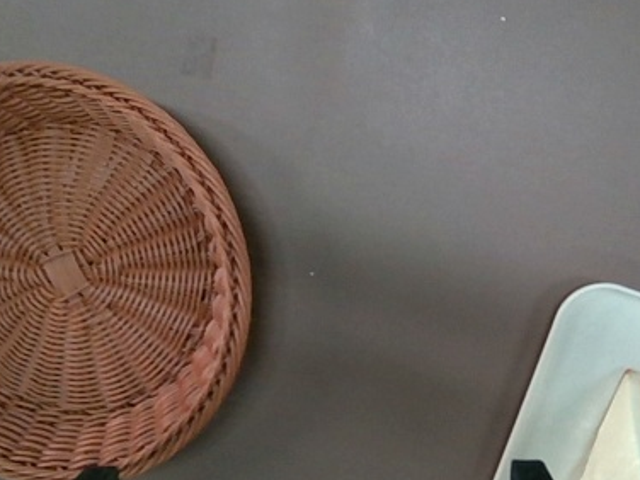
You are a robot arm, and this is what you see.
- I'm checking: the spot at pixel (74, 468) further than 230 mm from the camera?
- yes
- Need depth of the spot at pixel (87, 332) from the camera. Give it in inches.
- Somewhere near 19.8 in.
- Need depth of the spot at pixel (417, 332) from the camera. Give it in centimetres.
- About 47.7 cm.
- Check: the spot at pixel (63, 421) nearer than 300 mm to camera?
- no
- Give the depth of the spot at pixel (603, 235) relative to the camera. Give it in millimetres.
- The camera is 447 mm from the spot at pixel (603, 235).
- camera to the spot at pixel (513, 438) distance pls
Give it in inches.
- It's roughly 18.5 in from the lens.
